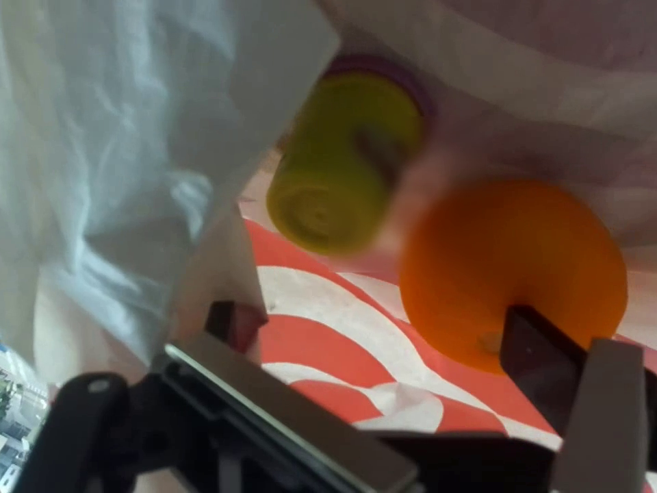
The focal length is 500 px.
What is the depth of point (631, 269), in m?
0.193
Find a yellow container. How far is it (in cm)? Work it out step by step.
Position in the image: (360, 125)
Opposite edges: (300, 246), (391, 67)
Apparent size = √((391 - 300)² + (246 - 67)²) = 201 px
Real size ≈ 6.6 cm
Depth = focal length × real size / apparent size = 500 × 6.6 / 201 = 16.4 cm
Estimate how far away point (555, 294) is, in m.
0.158
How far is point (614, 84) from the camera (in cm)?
14.7
